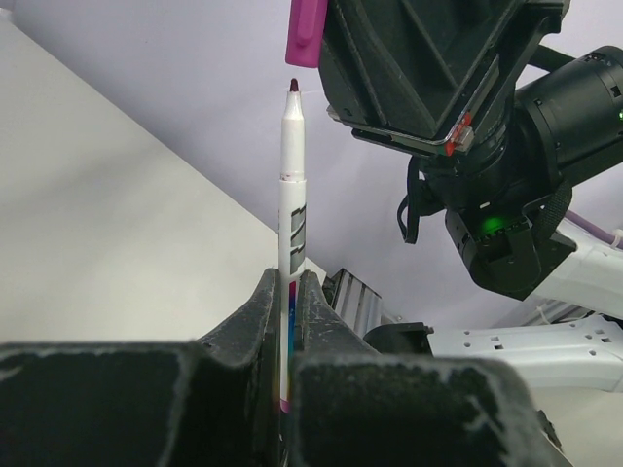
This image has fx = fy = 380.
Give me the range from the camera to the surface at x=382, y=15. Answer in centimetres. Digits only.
13.2

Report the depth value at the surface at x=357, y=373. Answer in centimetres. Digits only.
3.3

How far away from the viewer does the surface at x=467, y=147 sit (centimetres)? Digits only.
16.4

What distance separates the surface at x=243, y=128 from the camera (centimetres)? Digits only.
62.1

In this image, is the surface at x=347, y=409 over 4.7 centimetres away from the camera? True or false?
false

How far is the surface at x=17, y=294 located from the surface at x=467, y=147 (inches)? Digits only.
14.6

